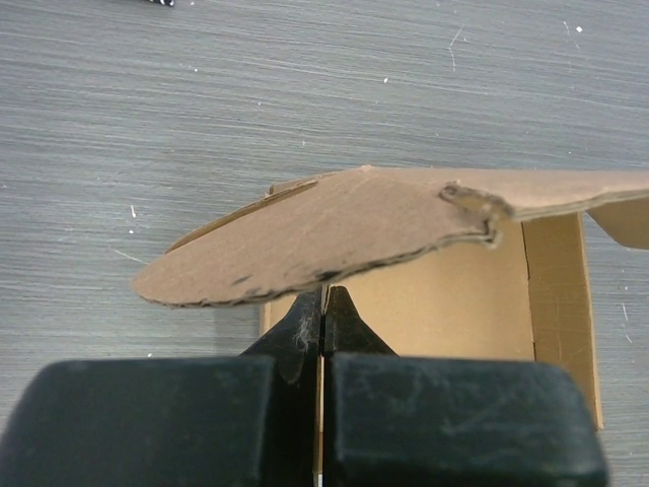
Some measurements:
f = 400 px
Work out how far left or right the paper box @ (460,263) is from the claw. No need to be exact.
13 cm right
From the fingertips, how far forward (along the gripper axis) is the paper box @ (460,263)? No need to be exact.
14 cm
